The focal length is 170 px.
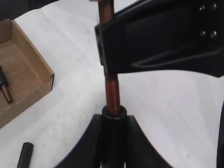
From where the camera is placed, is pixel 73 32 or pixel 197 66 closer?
pixel 197 66

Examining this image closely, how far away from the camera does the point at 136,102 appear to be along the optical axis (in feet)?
1.200

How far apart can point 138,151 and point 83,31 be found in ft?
1.312

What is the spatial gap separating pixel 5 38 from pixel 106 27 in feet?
1.075

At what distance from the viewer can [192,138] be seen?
1.159 ft

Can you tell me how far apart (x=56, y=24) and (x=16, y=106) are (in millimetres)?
242

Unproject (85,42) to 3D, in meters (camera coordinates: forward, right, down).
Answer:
(0.420, -0.065, -0.082)

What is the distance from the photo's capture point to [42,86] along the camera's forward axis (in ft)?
0.892

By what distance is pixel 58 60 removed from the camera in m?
0.363

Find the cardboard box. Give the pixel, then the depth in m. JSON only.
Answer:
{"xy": [31, 49], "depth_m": 0.308}

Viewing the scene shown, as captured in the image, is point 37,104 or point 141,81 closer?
point 37,104

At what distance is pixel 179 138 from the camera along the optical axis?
0.343m

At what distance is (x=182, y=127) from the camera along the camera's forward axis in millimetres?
364

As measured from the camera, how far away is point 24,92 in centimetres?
29.2

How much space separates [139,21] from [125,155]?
8.0cm

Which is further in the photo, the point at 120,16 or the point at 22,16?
the point at 22,16

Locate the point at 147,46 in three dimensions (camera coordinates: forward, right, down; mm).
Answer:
(89, 18, -15)

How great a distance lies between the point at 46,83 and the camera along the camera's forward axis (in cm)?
27.5

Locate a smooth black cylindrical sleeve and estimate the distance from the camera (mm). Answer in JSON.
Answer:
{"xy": [114, 140], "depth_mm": 103}
